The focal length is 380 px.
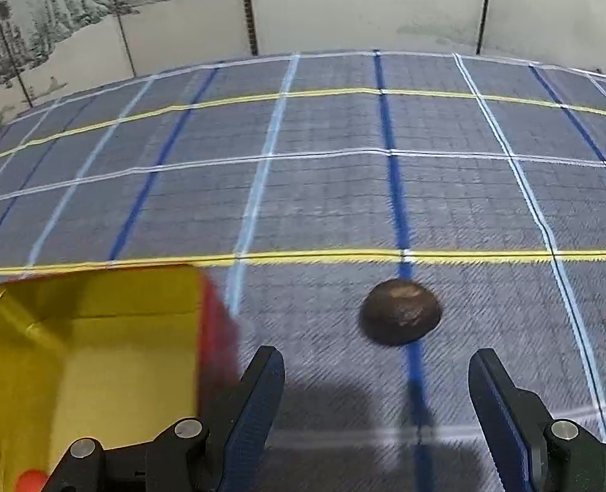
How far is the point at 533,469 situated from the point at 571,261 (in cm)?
20.3

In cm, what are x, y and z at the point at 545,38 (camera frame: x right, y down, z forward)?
(49.8, -46.2, 60.4)

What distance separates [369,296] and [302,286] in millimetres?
44

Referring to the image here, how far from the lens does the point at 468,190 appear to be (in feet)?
0.85

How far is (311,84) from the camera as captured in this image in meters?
0.39

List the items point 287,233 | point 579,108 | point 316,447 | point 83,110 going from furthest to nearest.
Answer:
point 83,110
point 579,108
point 287,233
point 316,447

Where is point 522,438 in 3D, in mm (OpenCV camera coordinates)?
(46, 42, 64)

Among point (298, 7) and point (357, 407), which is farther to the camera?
point (298, 7)

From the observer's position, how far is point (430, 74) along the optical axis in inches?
15.22

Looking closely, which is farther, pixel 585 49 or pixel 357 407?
pixel 585 49

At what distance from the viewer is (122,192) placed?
1.018 ft

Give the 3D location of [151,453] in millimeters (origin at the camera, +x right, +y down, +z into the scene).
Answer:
(-34, 43, 68)

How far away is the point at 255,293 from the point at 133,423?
0.11 m

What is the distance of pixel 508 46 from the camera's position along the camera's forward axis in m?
0.66

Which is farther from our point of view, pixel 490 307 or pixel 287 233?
pixel 287 233

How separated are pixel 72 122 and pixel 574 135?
2.013ft

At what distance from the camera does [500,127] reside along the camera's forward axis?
0.31 m

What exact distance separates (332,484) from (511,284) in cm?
15.4

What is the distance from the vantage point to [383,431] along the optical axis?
0.535ft

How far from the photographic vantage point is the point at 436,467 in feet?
0.48

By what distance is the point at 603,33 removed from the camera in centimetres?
52.4

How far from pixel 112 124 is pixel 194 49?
548 millimetres

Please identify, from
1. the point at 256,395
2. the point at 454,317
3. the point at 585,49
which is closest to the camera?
the point at 256,395
